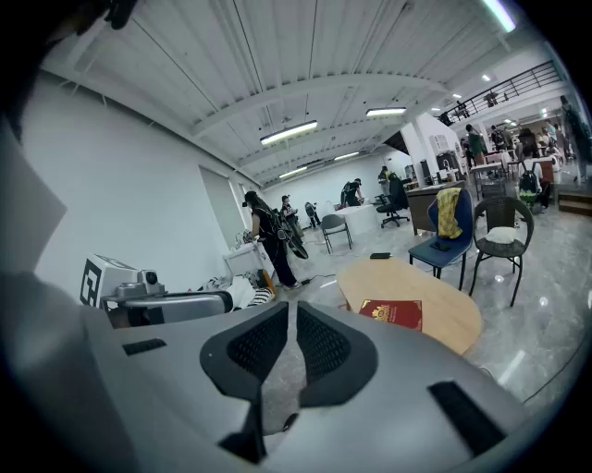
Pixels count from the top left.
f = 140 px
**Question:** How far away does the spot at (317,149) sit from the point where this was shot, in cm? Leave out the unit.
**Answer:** 439.1

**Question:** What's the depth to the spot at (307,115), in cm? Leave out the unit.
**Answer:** 241.3

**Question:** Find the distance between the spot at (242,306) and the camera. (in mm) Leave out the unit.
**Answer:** 1104

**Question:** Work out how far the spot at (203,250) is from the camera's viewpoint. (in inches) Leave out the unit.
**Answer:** 60.2

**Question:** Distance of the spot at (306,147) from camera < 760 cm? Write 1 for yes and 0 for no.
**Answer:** 1

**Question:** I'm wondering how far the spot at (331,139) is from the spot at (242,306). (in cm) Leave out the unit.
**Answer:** 482.6

